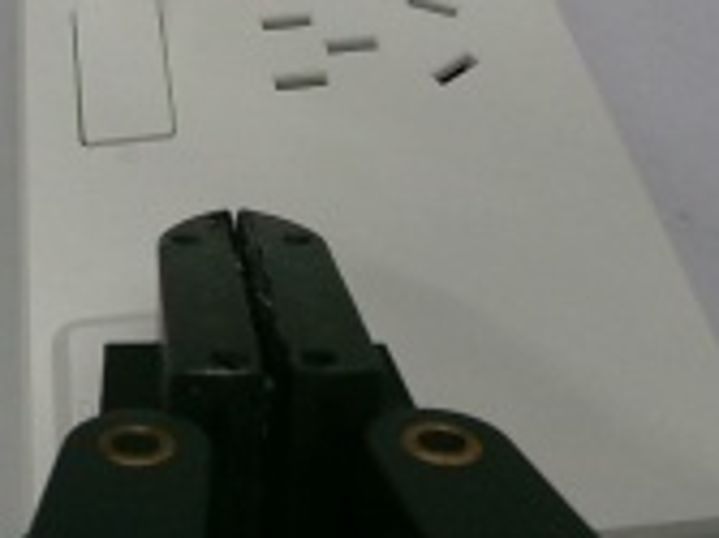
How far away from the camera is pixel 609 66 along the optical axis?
0.598 feet

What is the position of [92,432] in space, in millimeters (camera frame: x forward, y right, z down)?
(70, -20, 13)

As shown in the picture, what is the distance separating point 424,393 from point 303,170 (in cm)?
3.5

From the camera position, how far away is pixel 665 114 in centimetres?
17.8

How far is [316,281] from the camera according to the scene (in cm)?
8.8

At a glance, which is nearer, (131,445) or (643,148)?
(131,445)

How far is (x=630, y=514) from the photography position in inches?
4.34

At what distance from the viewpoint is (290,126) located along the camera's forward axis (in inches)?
5.22

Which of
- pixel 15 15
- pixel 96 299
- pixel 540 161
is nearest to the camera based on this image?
pixel 96 299

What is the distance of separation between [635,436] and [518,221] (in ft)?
0.100

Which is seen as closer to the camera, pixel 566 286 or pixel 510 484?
pixel 510 484

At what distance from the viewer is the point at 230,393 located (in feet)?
0.247

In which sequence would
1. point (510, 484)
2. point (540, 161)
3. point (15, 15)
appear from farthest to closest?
point (15, 15), point (540, 161), point (510, 484)

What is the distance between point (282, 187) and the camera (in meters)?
0.127

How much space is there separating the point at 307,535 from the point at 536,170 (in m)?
0.071

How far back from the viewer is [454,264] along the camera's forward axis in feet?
0.407

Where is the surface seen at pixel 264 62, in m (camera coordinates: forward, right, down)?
(0.139, -0.014, -0.031)

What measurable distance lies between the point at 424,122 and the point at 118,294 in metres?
0.050

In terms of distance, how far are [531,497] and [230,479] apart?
2.3 centimetres

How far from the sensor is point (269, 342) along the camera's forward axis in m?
0.082

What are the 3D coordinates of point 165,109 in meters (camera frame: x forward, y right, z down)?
(0.131, -0.028, -0.023)

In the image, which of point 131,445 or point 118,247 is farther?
point 118,247

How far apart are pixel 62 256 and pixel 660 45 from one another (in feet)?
0.403
